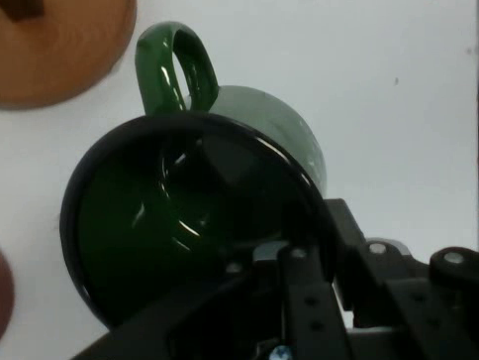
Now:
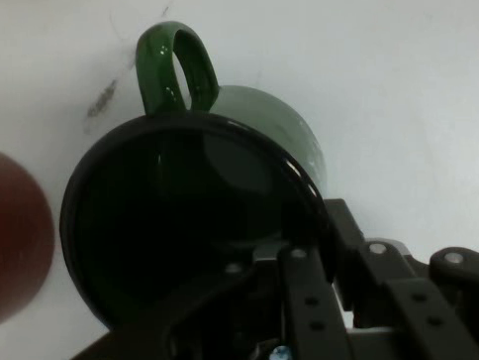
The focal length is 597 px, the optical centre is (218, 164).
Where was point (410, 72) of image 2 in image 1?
hidden
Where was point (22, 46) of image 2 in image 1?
[21, 160]
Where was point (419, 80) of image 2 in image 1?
hidden
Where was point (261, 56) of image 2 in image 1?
hidden
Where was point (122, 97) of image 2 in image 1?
hidden
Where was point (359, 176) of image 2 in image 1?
hidden
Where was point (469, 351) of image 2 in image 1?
on the gripper
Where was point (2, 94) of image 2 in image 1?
out of view
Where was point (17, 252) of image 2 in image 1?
out of view
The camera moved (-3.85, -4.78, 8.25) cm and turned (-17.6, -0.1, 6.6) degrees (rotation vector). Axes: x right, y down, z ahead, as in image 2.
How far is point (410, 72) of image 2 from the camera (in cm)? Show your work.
In image 1: hidden, so can't triangulate
Depth by eye ≈ 26.2 cm
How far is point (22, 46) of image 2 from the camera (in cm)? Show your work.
In image 1: (21, 160)
Lens distortion: small
With the camera's turn undone = (21, 160) rotated by (17.6, 0.1, -6.6) degrees = (3, -5)
Shift in y = -5 - 46 = -51 px
Pixels from centre = -5 - 164 = -169 px
Depth = (focal length * move down - pixels from centre * move ahead) / shift = (597 * (-4.78) - (-169) * 8.25) / (-51) = (-2853.66 - (-1394.25)) / (-51) = -1459.41 / (-51) = 28.6 cm
